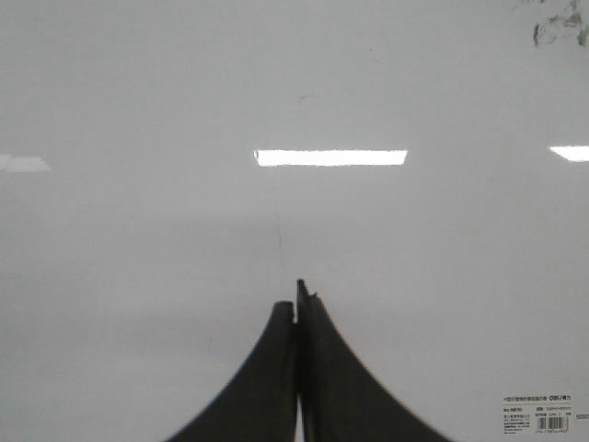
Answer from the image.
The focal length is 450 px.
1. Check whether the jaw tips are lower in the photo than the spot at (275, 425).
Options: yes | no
no
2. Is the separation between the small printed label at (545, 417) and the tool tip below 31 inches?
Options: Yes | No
Yes
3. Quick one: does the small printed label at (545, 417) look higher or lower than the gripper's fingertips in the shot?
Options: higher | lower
lower
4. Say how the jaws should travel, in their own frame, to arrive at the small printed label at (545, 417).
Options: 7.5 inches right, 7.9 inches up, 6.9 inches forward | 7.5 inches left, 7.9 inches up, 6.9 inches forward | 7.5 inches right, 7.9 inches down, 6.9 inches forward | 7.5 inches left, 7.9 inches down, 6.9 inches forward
7.5 inches right, 7.9 inches down, 6.9 inches forward
